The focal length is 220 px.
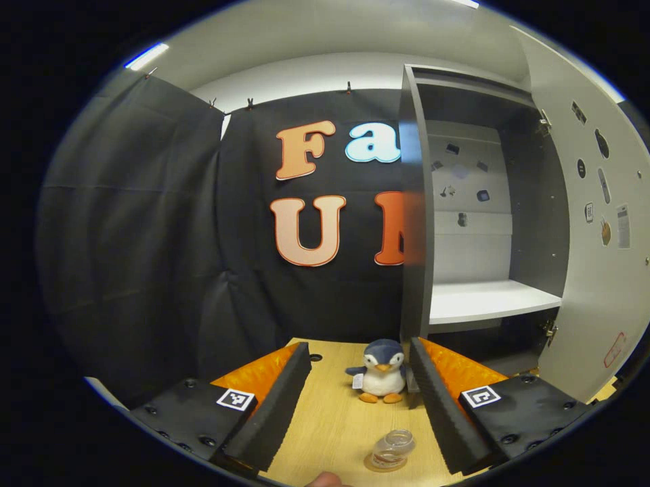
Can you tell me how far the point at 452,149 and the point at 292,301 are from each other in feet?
3.014

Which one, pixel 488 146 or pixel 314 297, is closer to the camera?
pixel 488 146

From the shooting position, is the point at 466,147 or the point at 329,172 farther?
the point at 329,172

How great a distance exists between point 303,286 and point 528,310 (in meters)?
0.783

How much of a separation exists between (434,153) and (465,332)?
0.674m

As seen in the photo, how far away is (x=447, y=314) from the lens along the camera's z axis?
0.329 metres

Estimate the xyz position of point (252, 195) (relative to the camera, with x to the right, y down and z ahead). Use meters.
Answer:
(-0.334, -0.246, 0.938)

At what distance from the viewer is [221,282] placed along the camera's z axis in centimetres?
88.7

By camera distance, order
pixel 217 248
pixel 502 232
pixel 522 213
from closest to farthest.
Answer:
pixel 522 213, pixel 502 232, pixel 217 248

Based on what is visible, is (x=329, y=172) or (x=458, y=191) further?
(x=329, y=172)

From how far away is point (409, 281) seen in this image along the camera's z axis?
1.742 feet

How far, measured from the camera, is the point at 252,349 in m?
0.918

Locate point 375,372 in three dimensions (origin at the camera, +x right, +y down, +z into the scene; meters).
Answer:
(0.113, 0.373, 0.456)

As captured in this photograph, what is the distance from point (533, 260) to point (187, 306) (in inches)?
47.68

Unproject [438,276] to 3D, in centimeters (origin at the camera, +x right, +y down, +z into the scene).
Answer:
(33.7, 11.6, 58.8)

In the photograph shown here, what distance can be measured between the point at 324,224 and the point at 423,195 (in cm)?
54.2

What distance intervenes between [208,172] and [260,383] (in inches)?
41.19

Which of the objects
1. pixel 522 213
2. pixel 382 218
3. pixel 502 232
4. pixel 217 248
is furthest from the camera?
pixel 217 248

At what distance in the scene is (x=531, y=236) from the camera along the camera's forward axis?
15.85 inches

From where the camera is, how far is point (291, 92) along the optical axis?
0.882 metres

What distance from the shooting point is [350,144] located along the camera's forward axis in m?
0.832

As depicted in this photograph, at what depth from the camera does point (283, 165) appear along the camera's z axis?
2.927 feet

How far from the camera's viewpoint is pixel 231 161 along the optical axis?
36.32 inches
